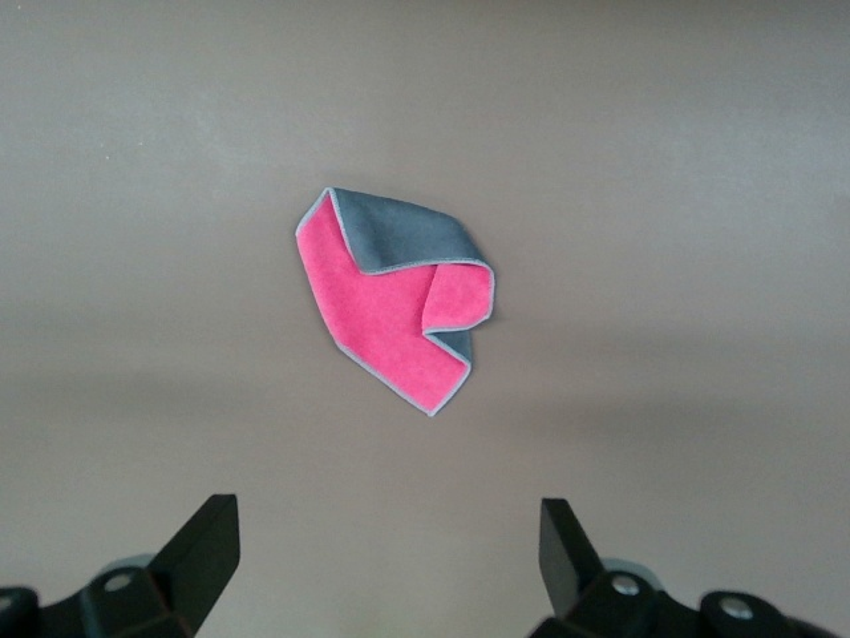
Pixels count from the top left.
[INFO] width of the towel: 21.9 cm
[INFO] the towel depth from viewpoint: 55.6 cm
